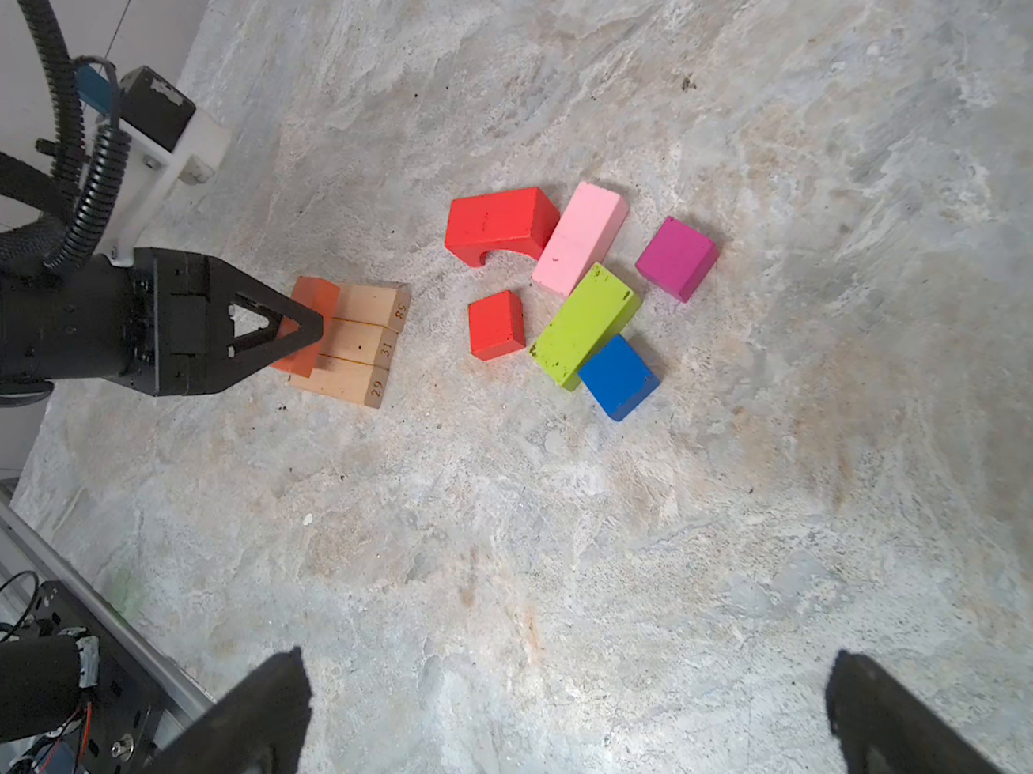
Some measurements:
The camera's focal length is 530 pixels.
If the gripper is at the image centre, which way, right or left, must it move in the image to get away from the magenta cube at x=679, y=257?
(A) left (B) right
A
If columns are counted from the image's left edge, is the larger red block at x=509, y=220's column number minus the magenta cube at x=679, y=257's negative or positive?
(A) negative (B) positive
A
